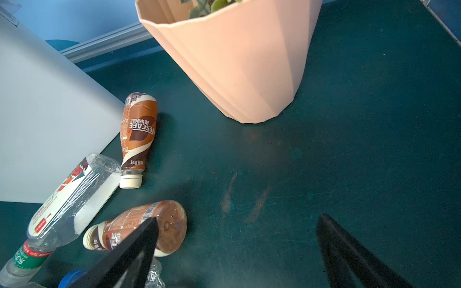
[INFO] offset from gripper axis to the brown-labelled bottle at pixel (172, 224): left: 71 mm, then down: 94 mm
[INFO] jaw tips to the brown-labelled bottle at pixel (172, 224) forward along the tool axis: 70 mm
